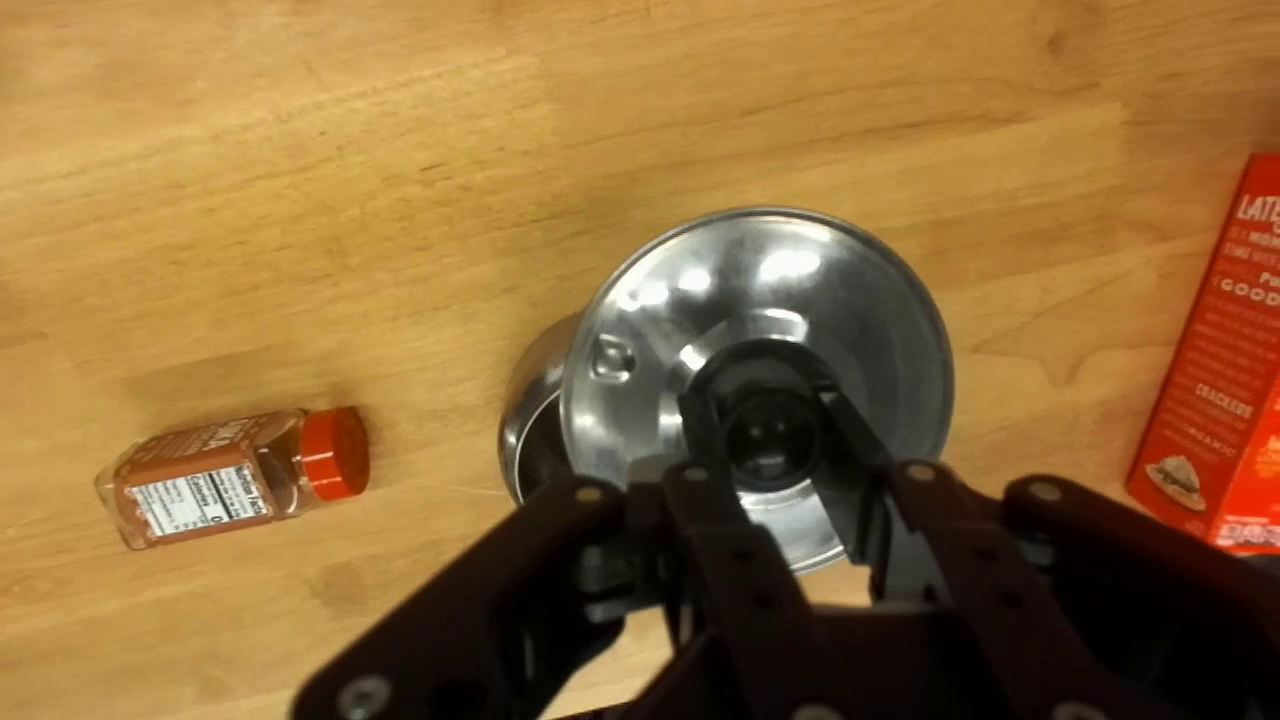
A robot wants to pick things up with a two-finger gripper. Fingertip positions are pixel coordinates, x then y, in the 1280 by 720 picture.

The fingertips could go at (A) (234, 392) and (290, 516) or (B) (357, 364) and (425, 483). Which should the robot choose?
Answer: A

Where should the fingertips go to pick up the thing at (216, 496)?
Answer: [[163, 409], [329, 506]]

